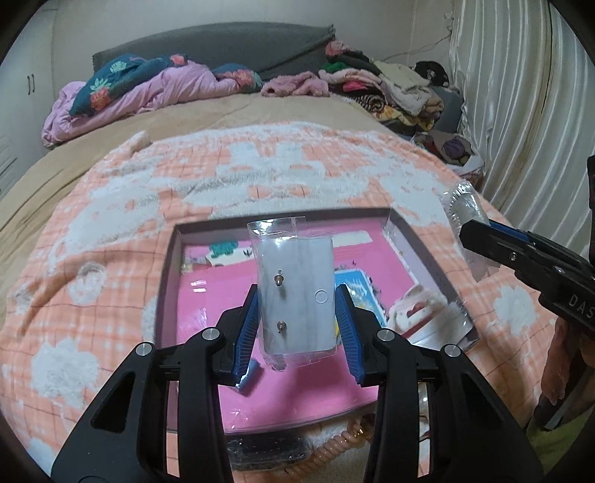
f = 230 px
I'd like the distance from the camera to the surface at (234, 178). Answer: About 40.3cm
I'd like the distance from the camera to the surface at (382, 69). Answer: About 138.8cm
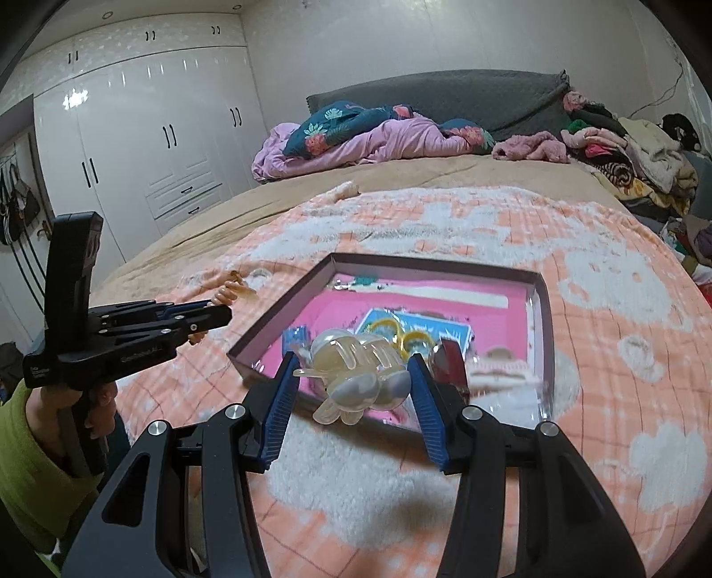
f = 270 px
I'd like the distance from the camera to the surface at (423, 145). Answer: About 128.0cm
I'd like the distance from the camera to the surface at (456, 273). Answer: About 33.6cm
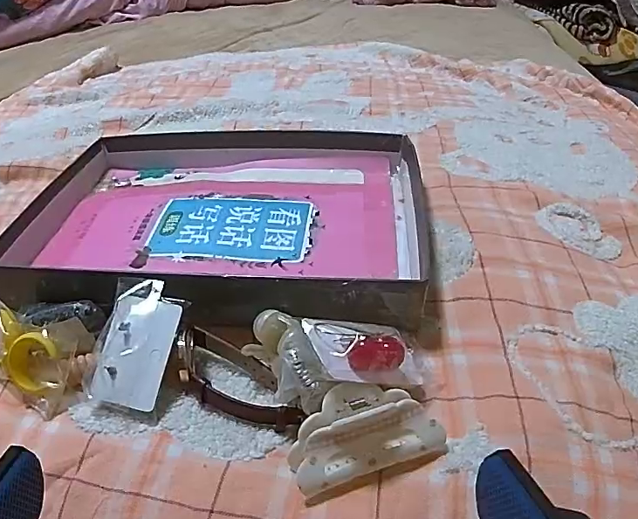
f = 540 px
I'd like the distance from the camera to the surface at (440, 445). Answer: About 24.8cm
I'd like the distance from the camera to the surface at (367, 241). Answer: About 40.0cm
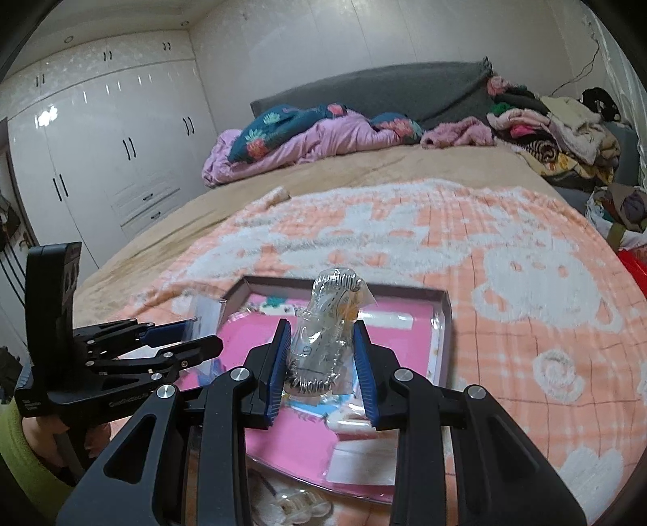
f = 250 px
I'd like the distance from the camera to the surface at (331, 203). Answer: About 67.7cm
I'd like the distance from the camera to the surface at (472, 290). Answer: About 28.9cm
